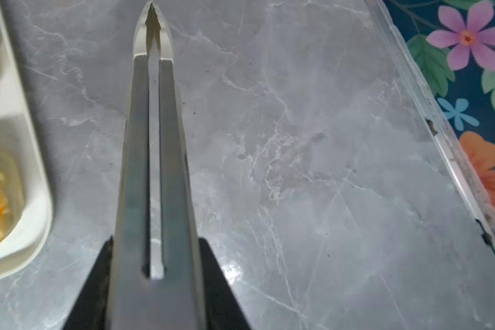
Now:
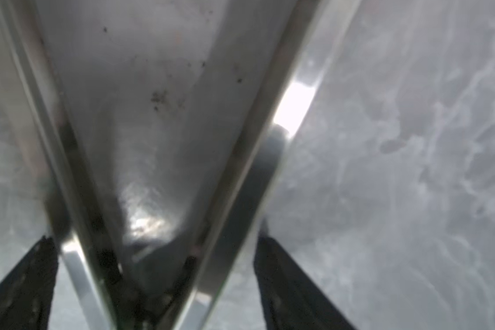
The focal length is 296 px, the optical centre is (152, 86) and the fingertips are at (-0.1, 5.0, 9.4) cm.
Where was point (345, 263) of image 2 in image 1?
[219, 207]
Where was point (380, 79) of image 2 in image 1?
[240, 129]
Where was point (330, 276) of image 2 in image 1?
[212, 213]
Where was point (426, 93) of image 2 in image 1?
[254, 139]
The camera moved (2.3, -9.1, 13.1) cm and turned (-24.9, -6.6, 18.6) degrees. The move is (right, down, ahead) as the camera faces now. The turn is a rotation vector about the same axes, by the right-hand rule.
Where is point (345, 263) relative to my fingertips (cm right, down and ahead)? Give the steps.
In image 1: (219, 207)
Lens distortion: small
With the camera's turn undone = (219, 207) rotated by (24.9, 6.6, -18.6) degrees = (265, 44)
Disparity in y = 44 − 263 = -219 px
Pixels from centre = 44 − 86 = -42 px
Depth = (focal length × move down − pixels from centre × move ahead) / disparity = (296 × (-9.1) − (-42) × 13.1) / (-219) = (-2693.6 − (-550.2)) / (-219) = -2143.4 / (-219) = 9.8 cm
Right of the camera ≈ 6.3 cm
Down from the camera ≈ 5.5 cm
From the fingertips = (right, down, depth) − fingertips = (6.3, 5.5, 9.8) − (-0.1, 5.0, 9.4) = (6.4, 0.5, 0.4) cm
Would the fingertips close on that exact spot? no
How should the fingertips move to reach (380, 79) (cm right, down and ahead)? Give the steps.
In image 1: (240, 129)
Lens distortion: small
With the camera's turn undone = (240, 129) rotated by (24.9, 6.6, -18.6) degrees = (273, -42)
Disparity in y = -42 − 79 = -121 px
Pixels from centre = -42 − 86 = -128 px
Depth = (focal length × move down − pixels from centre × move ahead) / disparity = (296 × (-9.1) − (-128) × 13.1) / (-121) = (-2693.6 − (-1676.8)) / (-121) = -1016.8 / (-121) = 8.4 cm
Right of the camera = (x − centre x) × depth / focal length = (380 − 152) × 8.4 / 296 = 6.5 cm
Down from the camera = (y − centre y) × depth / focal length = (79 − 86) × 8.4 / 296 = -0.2 cm
From the fingertips = (right, down, depth) − fingertips = (6.5, -0.2, 8.4) − (-0.1, 5.0, 9.4) = (6.6, -5.2, -1.0) cm
Would the fingertips close on that exact spot? no
